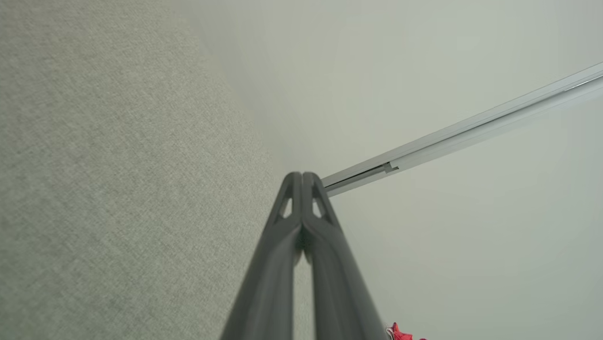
From the lens, the spot at pixel (25, 11) is about one hundred seventy-nine millimetres away.
Seen from the camera, the spot at pixel (237, 23) lies at a depth of six hundred forty-seven millimetres.
The camera sees the spot at pixel (179, 217) at a depth of two hundred twenty-one millimetres.
Weighing the spot at pixel (557, 166) against the spot at pixel (70, 208) for camera distance, the nearer is the spot at pixel (70, 208).
The picture puts the spot at pixel (397, 256) at a depth of eight hundred eighty-four millimetres.
The distance from the camera to the spot at pixel (583, 260) comes out to seven hundred seventy-two millimetres.
